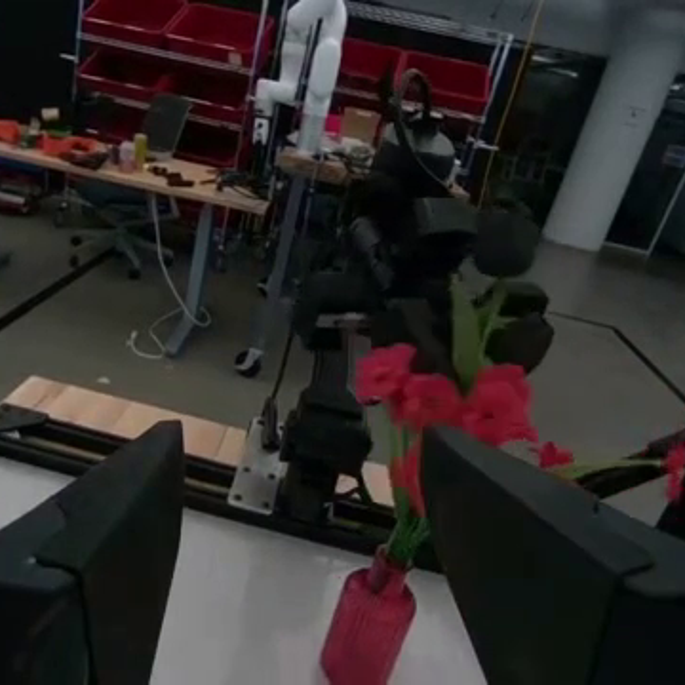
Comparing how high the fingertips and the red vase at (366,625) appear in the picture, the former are higher.
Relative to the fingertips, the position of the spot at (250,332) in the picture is higher.
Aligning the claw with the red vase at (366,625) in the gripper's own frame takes 0.078 metres to the right and 0.315 metres down.
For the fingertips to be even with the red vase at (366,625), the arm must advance 0.284 metres.
